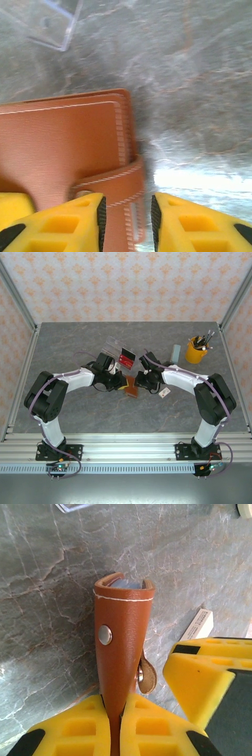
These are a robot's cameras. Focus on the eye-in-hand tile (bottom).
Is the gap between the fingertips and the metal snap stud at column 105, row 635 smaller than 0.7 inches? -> Nope
